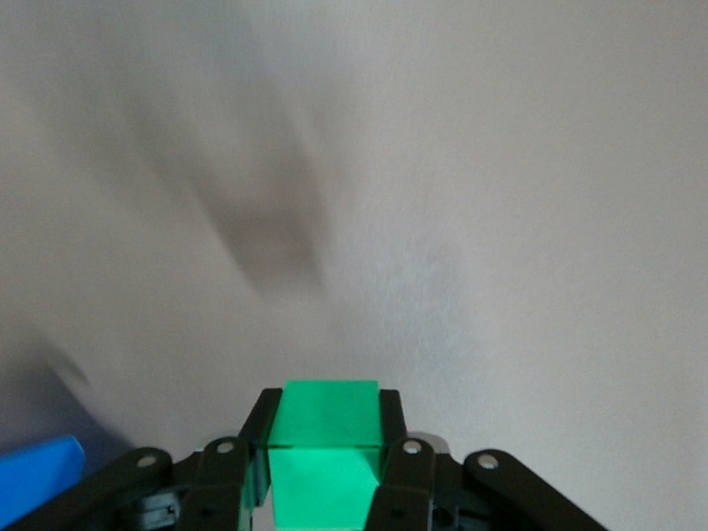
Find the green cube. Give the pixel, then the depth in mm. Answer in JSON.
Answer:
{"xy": [323, 454], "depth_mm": 119}

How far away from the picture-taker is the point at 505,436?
0.268 m

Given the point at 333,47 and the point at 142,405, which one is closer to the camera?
the point at 333,47

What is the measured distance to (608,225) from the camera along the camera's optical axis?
0.214 meters

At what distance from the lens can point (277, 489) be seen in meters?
0.122

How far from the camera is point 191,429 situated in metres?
0.250

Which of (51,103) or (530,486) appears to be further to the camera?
(51,103)

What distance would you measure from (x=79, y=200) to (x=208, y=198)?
59mm

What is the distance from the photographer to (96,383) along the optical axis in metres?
0.234

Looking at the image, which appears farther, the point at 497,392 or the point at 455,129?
the point at 497,392

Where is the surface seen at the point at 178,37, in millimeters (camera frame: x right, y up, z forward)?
(-72, 94, 171)

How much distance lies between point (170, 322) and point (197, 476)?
132 mm

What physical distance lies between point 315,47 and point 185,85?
57mm

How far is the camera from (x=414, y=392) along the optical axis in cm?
25.0

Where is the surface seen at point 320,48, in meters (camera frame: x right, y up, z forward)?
(-0.015, 0.092, 0.176)

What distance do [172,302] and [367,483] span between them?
144mm

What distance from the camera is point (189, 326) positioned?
0.735 ft

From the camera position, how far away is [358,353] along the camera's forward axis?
237mm
